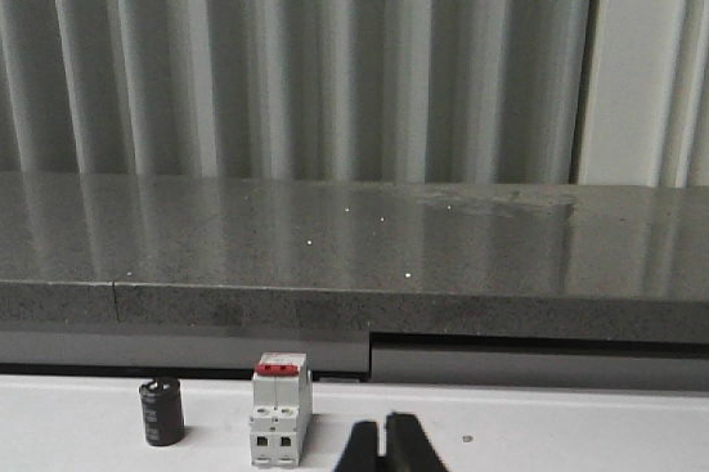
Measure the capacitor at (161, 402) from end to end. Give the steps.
Physical size ≈ 5.3 cm
Opposite edges: (158, 377), (166, 445)
Size in the image = √((166 - 158)² + (445 - 377)²) = 68 px
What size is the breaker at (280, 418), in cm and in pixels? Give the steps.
Physical size ≈ 8.5 cm
Opposite edges: (280, 353), (280, 466)
Size in the image = 466 - 353 = 113 px
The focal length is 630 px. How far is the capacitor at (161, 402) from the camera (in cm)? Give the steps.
Distance = focal length · physical size / size in the image = 630 · 5.3 / 68 = 49.1 cm
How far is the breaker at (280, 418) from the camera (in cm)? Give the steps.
Distance = focal length · physical size / size in the image = 630 · 8.5 / 113 = 47.4 cm
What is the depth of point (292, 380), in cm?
46.6
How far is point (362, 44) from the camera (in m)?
1.068
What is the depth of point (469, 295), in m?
0.555
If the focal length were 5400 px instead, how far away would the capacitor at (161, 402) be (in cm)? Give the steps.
Distance = focal length · physical size / size in the image = 5400 · 5.3 / 68 = 420.9 cm
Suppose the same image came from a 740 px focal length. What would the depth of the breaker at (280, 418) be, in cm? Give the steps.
Distance = focal length · physical size / size in the image = 740 · 8.5 / 113 = 55.7 cm
